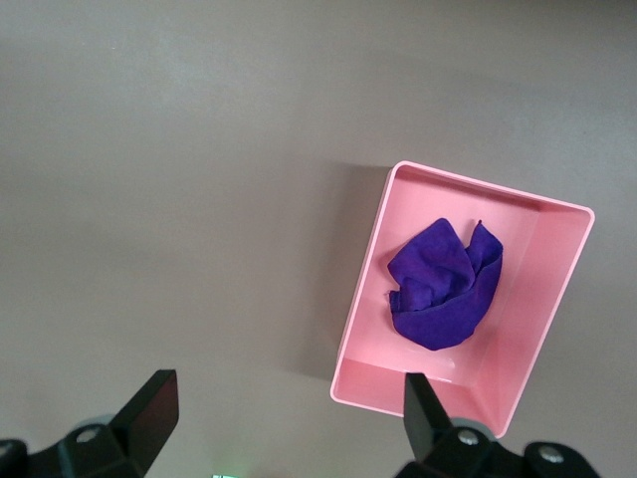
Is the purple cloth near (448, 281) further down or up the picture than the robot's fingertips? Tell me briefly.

The purple cloth near (448, 281) is further up in the picture.

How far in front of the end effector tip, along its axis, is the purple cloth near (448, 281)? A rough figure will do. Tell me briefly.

Approx. 376 millimetres.

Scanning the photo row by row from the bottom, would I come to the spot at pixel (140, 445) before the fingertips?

Yes.

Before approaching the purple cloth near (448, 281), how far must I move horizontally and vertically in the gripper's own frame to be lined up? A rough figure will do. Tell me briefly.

You'd move 194 millimetres to the right and 42 millimetres down.

